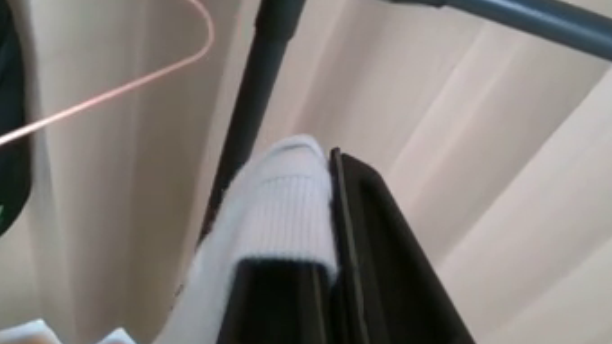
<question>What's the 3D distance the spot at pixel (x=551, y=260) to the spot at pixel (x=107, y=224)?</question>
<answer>27.5 inches.</answer>
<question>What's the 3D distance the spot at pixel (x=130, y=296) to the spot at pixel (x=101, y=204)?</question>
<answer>13.1 inches.</answer>
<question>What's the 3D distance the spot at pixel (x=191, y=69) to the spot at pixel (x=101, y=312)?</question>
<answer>27.6 inches.</answer>
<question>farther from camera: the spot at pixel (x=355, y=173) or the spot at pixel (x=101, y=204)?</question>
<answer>The spot at pixel (x=101, y=204).</answer>
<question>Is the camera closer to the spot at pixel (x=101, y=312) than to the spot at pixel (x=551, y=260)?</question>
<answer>No.</answer>
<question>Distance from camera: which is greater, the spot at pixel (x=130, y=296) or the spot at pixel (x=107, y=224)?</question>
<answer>The spot at pixel (x=130, y=296).</answer>
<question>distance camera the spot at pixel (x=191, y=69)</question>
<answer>26.9 inches.</answer>
